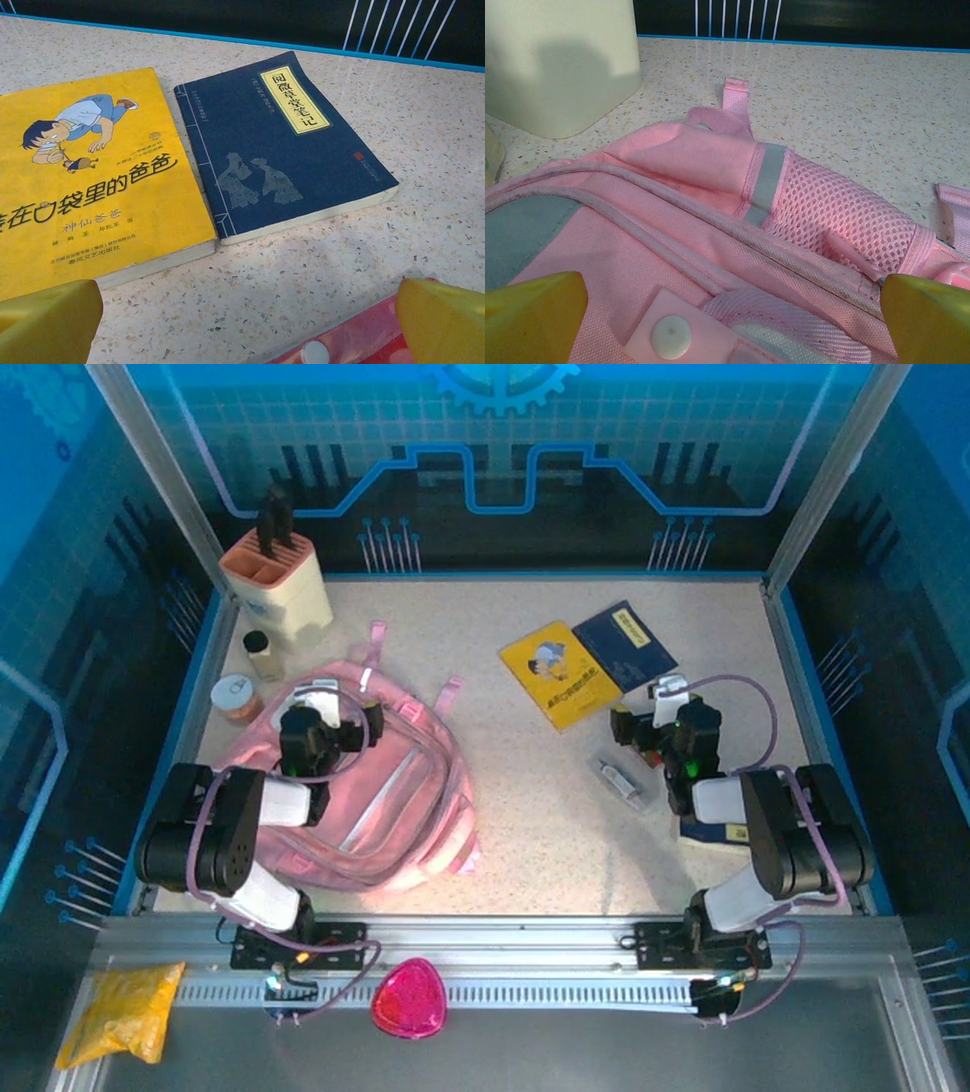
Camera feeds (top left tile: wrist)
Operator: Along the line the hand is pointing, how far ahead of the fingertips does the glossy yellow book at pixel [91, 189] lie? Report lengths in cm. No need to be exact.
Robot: 11 centimetres
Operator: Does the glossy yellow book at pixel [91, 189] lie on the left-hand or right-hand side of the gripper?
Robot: Left
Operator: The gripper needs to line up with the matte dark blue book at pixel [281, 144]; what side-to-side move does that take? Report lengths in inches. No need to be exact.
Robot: 1 inch right
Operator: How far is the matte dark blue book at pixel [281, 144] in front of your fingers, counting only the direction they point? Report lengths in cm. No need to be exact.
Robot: 16 centimetres
